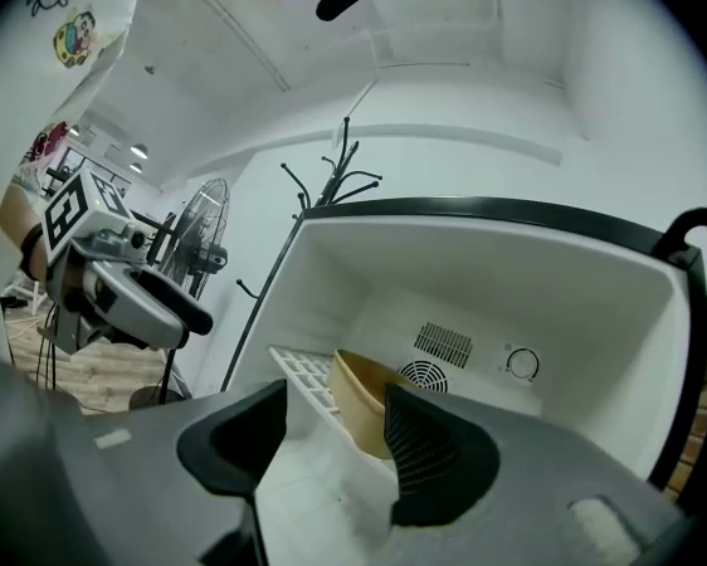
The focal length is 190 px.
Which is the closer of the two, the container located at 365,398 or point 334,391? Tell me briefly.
The container located at 365,398.
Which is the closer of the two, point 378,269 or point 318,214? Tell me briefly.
Point 318,214.
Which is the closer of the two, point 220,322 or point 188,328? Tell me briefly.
Point 188,328.
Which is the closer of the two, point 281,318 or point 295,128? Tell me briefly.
Point 281,318.
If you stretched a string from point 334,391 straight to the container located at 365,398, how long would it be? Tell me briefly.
Around 0.071 metres.
